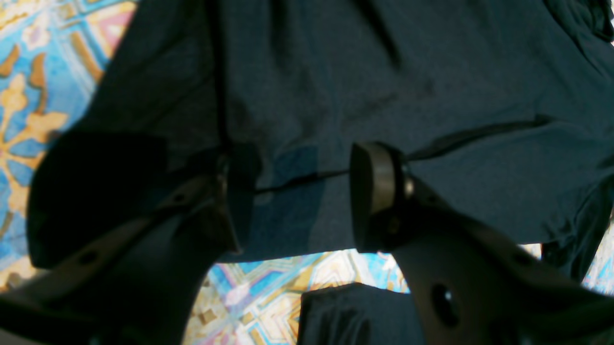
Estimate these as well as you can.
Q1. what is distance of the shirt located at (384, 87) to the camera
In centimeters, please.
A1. About 17.4 cm.

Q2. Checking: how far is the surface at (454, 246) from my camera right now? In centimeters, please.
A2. About 6.7 cm.

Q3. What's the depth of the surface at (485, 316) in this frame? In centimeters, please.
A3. About 5.9 cm.

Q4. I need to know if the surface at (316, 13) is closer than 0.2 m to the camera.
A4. Yes.

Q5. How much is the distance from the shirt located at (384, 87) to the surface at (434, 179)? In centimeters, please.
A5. About 7.2 cm.

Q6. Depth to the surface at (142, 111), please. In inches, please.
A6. About 4.9 in.

